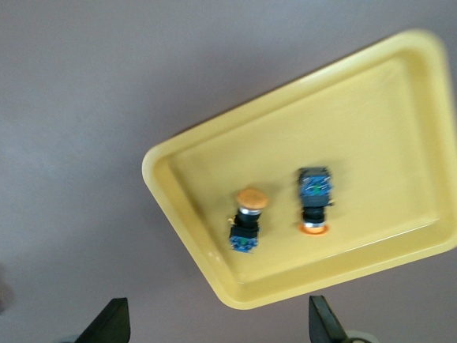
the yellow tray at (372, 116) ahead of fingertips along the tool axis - 0.187 meters.
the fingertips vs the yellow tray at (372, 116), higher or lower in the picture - Lower.
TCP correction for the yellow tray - 0.160 meters to the right, then 0.121 meters up.
